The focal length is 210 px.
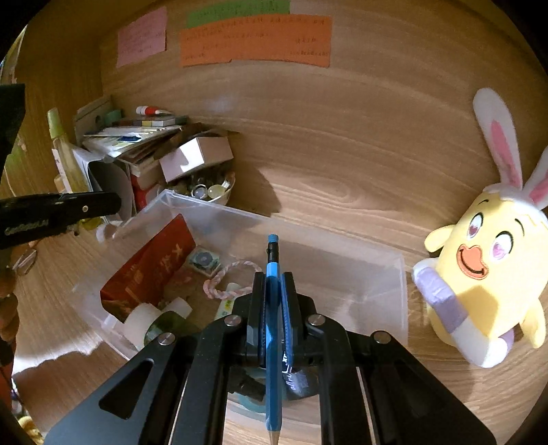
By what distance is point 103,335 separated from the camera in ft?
0.49

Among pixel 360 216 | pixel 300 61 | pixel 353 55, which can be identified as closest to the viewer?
pixel 353 55

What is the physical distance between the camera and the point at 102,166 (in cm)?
19.5

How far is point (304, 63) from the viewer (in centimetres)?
17.9

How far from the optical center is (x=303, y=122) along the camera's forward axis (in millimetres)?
225

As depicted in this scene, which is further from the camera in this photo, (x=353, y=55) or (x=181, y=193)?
(x=181, y=193)

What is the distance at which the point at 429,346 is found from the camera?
161 millimetres

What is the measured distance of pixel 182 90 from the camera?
0.812ft

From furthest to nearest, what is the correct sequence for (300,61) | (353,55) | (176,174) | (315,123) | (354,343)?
(176,174)
(315,123)
(300,61)
(353,55)
(354,343)

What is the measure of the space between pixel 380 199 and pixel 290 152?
130mm

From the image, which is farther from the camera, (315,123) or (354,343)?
(315,123)

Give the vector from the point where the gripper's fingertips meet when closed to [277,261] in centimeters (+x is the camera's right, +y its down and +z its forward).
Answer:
(0.3, -1.5, 0.2)

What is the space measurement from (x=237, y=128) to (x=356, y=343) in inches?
10.78

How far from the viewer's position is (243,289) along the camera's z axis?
8.42 inches

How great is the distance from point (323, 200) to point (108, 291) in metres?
0.27

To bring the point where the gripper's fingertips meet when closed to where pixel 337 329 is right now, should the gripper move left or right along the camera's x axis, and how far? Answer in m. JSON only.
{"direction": "right", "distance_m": 0.025}

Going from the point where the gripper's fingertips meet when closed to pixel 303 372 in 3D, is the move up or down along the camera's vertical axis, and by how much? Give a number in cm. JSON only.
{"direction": "down", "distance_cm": 7.6}

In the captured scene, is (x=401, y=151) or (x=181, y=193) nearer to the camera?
(x=401, y=151)

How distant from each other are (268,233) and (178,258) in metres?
0.11

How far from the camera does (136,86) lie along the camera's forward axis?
0.858 ft

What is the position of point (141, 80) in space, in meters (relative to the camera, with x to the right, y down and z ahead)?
(-0.223, -0.254, 0.251)

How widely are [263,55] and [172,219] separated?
224 millimetres

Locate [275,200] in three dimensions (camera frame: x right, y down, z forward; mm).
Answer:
(8, -39, 311)

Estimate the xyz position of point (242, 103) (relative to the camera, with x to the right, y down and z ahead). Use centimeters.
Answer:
(-3.6, -15.8, 23.6)

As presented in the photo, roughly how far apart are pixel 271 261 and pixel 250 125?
0.20 meters

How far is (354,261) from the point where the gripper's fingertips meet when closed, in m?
0.10

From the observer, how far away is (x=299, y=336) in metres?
0.07
